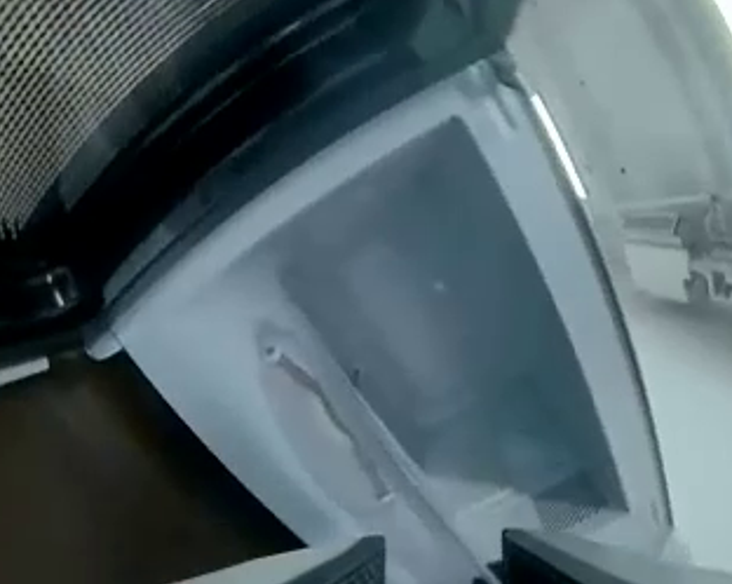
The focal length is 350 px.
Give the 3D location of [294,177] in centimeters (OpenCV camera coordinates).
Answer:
(-3.0, -4.8, 15.1)

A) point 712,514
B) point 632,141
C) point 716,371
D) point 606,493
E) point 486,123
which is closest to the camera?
point 486,123

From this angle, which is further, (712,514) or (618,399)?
(712,514)

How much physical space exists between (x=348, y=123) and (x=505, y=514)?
0.305 meters

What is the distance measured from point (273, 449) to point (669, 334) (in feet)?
11.522

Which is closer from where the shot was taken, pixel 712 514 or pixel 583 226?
pixel 583 226

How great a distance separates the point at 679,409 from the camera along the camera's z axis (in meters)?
1.712

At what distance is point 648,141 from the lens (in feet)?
8.820

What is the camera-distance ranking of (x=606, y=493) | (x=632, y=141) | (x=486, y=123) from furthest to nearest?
(x=632, y=141)
(x=606, y=493)
(x=486, y=123)

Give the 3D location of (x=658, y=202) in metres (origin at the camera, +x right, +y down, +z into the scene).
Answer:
(2.602, -0.957, 2.618)

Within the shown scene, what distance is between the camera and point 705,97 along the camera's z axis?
1.864 m

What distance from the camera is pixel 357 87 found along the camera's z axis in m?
0.117

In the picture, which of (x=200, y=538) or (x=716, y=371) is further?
(x=716, y=371)

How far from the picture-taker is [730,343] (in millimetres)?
1843

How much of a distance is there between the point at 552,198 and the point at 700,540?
6.727ft

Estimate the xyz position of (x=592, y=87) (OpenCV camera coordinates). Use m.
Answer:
(2.221, -2.269, 3.114)

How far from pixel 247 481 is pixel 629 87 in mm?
4012

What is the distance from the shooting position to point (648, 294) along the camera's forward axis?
3.030 m

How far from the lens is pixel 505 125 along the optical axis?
0.145m

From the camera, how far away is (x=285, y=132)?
123 millimetres

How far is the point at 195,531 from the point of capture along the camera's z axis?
16.4 centimetres

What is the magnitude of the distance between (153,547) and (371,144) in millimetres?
212

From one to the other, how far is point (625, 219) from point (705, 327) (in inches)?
57.26
